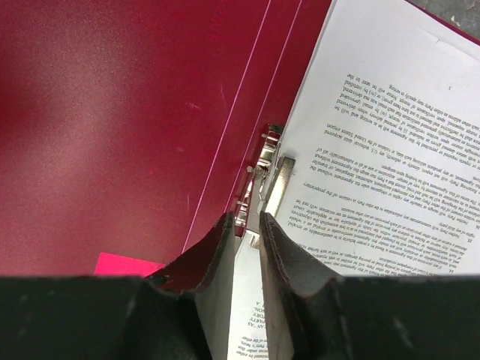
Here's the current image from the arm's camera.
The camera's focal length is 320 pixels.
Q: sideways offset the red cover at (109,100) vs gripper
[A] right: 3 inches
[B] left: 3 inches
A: [B] left: 3 inches
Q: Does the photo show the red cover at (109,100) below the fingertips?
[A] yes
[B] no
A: [B] no
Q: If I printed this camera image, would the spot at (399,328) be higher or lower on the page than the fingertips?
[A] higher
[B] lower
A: [B] lower
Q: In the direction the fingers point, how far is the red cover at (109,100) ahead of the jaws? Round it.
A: 3 inches
